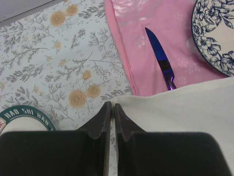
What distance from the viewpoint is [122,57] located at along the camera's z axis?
11.60 inches

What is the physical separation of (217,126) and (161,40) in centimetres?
17.9

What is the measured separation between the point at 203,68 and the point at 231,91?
77mm

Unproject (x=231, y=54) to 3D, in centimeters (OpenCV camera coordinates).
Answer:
(20.8, -6.1, 25.0)

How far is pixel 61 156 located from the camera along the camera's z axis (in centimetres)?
3.1

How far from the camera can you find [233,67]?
0.805 feet

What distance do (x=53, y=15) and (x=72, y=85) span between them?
0.603 feet

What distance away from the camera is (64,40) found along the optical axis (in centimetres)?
33.3

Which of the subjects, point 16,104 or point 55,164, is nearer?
point 55,164

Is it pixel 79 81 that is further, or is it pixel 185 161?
pixel 79 81

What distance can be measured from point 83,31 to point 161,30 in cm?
17.2

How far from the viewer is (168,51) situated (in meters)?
0.279

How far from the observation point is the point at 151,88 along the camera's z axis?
0.273 meters

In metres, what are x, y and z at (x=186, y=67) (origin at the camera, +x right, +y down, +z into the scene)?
(0.135, -0.040, 0.267)

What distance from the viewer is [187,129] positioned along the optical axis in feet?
0.678

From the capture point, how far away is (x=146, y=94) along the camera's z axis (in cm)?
27.2

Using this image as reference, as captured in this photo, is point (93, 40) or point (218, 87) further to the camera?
point (93, 40)
